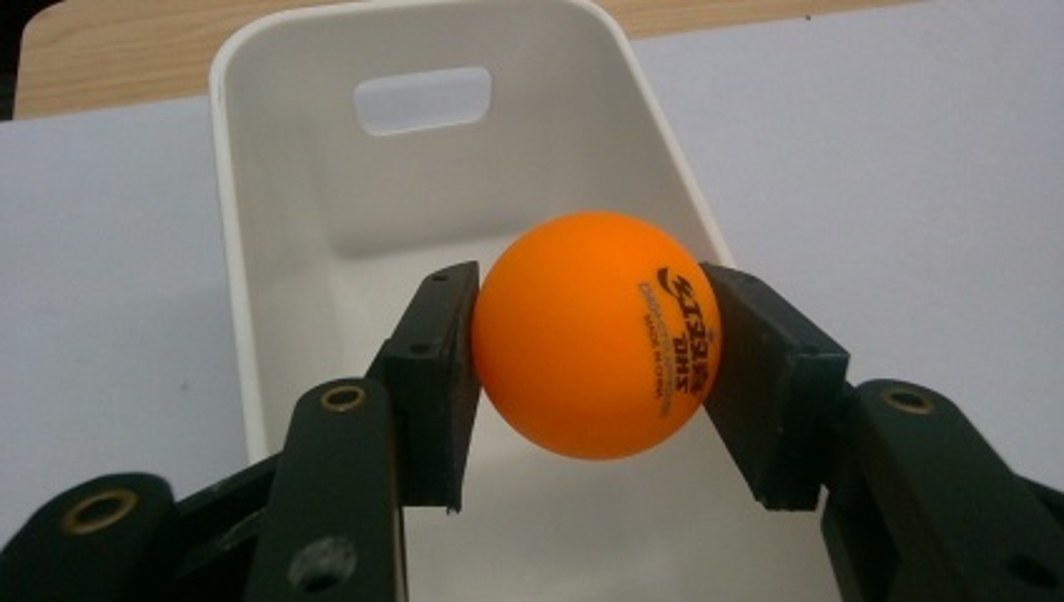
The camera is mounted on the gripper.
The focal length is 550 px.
Input: What's the camera's distance to the orange table tennis ball? Measure in mm. Format: JSON
Output: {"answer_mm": 83}
Input: Determine whether the orange table tennis ball is narrower than 100 mm. Format: JSON
Output: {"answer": true}
